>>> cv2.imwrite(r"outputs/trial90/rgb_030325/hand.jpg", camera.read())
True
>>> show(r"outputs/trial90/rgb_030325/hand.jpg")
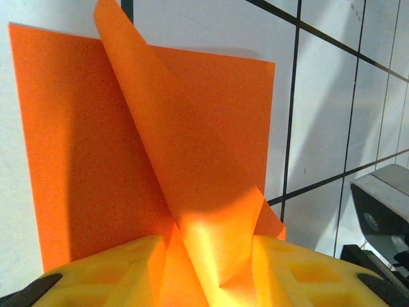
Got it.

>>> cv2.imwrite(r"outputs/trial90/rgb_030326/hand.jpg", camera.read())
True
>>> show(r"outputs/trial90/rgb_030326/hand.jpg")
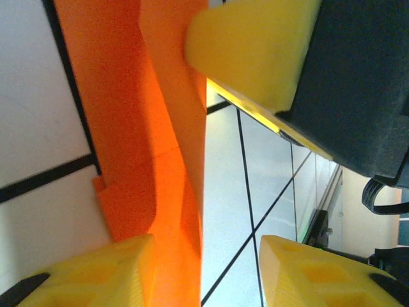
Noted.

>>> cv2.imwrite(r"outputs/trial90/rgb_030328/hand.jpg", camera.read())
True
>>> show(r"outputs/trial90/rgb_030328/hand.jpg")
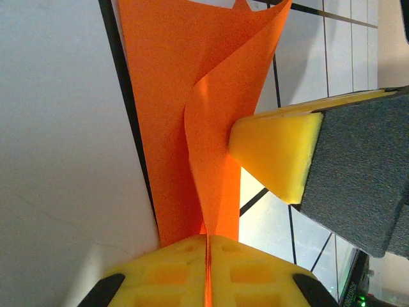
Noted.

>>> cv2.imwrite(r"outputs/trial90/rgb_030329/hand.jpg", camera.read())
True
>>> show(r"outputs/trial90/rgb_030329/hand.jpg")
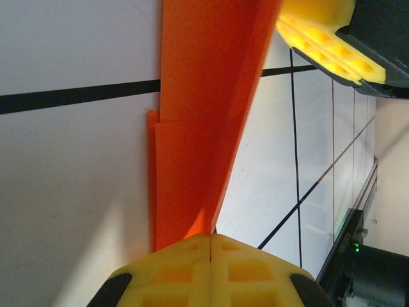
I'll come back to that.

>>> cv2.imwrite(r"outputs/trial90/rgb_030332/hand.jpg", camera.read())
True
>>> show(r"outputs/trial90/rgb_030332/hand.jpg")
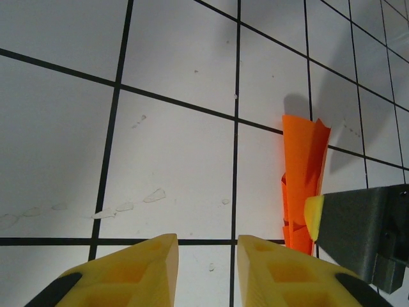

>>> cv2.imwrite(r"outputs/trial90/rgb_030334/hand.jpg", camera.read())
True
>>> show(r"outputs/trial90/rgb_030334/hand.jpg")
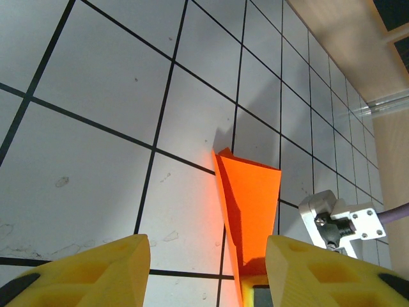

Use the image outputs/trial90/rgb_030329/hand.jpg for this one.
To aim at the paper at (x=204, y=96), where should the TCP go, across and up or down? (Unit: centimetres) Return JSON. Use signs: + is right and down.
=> {"right_cm": -0.1, "down_cm": -5.0}
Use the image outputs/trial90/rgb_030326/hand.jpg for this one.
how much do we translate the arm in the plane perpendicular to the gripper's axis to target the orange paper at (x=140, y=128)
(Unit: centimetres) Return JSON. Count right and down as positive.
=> {"right_cm": -2.6, "down_cm": -3.8}
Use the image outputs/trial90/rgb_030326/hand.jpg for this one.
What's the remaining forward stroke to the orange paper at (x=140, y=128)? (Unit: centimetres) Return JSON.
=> {"value_cm": 2.3}
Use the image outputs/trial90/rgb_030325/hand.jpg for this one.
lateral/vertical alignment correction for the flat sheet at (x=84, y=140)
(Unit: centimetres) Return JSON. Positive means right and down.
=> {"right_cm": -3.6, "down_cm": -4.4}
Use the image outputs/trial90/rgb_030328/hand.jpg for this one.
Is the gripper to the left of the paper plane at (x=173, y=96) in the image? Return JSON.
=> {"value": false}
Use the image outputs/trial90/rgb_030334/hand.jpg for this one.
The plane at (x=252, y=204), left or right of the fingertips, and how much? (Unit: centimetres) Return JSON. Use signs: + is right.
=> {"right_cm": 5.1}
